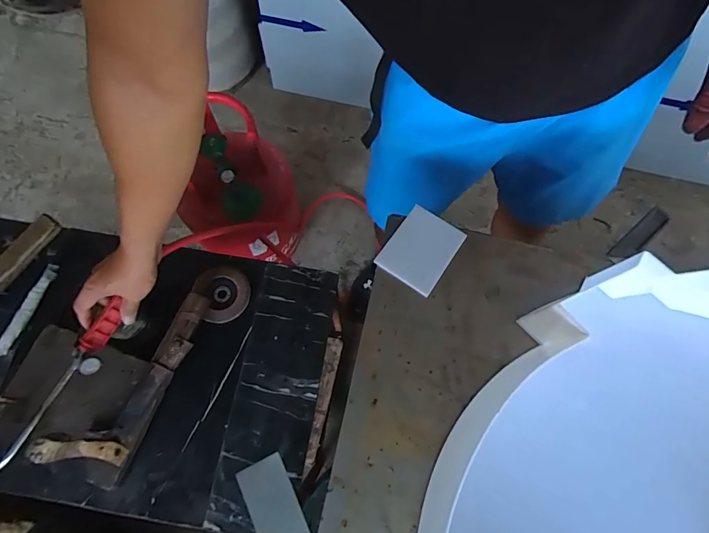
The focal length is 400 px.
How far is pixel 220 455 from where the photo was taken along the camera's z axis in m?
0.60

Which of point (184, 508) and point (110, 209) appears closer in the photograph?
point (184, 508)

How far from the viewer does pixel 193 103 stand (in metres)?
0.37

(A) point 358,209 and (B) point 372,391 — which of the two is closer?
(B) point 372,391

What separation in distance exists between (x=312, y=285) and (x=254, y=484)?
0.33m

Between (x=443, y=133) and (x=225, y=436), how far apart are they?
0.55 metres

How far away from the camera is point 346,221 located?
136.1 cm

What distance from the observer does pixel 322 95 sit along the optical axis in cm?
152.1

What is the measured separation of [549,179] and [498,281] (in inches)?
9.38

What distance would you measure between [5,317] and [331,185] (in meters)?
0.98

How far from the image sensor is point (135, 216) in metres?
0.46

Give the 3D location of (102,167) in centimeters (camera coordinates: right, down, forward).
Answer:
(-90.0, -35.2, 142.7)

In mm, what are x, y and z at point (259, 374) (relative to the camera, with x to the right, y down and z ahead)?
(-152, 173, 642)

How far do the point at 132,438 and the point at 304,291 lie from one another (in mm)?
335

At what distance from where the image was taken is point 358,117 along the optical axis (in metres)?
1.47

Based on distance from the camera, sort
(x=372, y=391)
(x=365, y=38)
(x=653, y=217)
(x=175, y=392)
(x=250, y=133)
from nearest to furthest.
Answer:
(x=372, y=391)
(x=653, y=217)
(x=175, y=392)
(x=250, y=133)
(x=365, y=38)

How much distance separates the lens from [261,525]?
16.60 inches

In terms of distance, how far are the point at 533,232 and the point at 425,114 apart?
436 millimetres

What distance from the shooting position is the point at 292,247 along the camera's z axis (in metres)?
1.19

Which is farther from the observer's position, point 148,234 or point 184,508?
point 184,508

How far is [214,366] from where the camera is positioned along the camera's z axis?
2.110ft

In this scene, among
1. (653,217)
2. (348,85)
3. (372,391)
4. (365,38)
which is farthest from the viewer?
(348,85)

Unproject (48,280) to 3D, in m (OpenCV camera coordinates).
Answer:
(-0.507, 0.023, 0.663)
